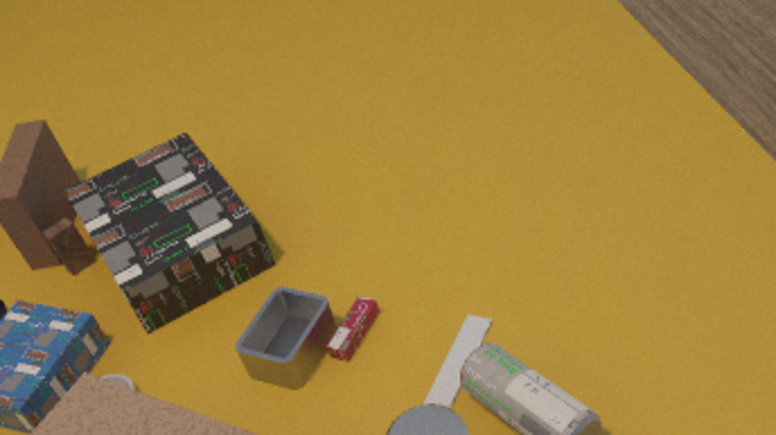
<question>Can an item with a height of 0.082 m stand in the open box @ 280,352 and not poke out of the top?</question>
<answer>No.</answer>
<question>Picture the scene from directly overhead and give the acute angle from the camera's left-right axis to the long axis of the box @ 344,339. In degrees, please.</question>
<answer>63</answer>
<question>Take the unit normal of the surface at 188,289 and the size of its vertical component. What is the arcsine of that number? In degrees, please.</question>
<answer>0</answer>
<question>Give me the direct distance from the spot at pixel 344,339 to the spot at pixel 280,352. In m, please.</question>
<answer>0.071</answer>
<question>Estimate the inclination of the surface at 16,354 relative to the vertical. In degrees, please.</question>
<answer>90</answer>
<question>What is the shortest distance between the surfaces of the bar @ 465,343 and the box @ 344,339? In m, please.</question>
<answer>0.094</answer>
